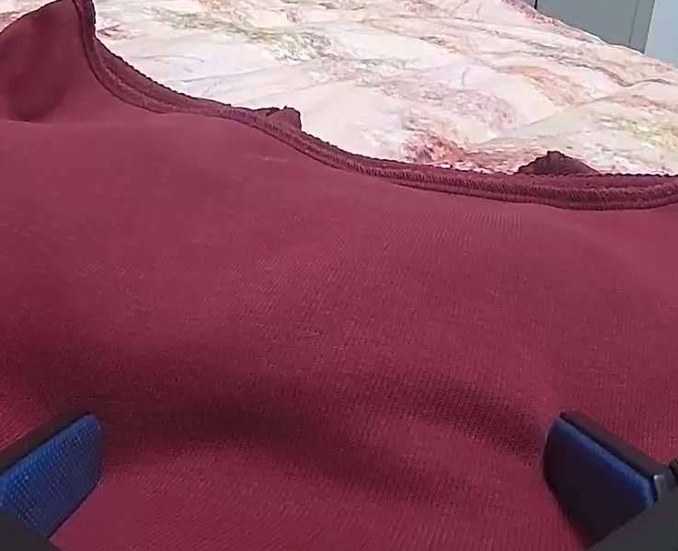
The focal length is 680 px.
<question>Distance from camera to the point at (511, 207) minus distance to the point at (326, 486): what is it in inches?</question>
<answer>approx. 4.8 inches</answer>
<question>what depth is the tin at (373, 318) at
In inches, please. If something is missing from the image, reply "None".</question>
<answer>None</answer>
<question>Camera distance of the point at (188, 76) in inches?</question>
<answer>approx. 18.6 inches</answer>
<question>At which pixel can you see the neckline, and how far away, in inches? If something is missing from the image, reply "None".</question>
<answer>(410, 168), 11.4 inches</answer>
